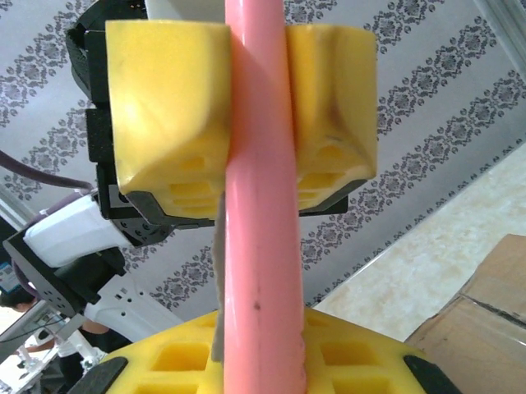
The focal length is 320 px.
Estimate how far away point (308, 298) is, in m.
0.78
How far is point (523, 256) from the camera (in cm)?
23.5
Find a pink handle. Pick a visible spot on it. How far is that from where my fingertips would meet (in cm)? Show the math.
Where the fingertips would meet: at (265, 322), depth ≈ 9.3 cm
Pink handle: at (259, 221), depth ≈ 5.2 cm
Ahead = object depth - fingertip depth = 5.2 - 9.3 = -4.1 cm
Right of the fingertips ≈ -0.1 cm
Down from the fingertips ≈ -3.2 cm
Straight-line distance = √(ahead² + right² + down²) = √((-4.1)² + (-0.1)² + (-3.2)²) = 5.2 cm
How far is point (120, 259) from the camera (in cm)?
43.9
